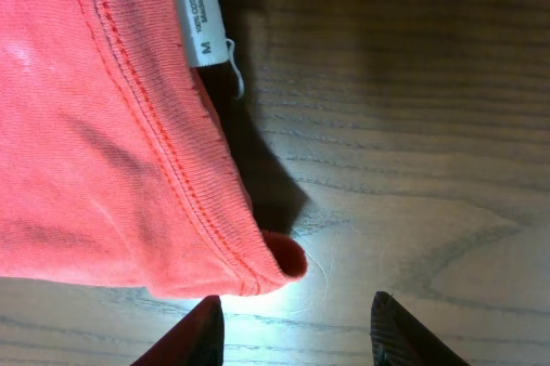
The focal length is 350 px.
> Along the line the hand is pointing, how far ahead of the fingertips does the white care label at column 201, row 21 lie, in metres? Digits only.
0.053
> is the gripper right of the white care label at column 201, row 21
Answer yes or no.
yes
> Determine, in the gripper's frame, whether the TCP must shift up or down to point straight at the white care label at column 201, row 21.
up
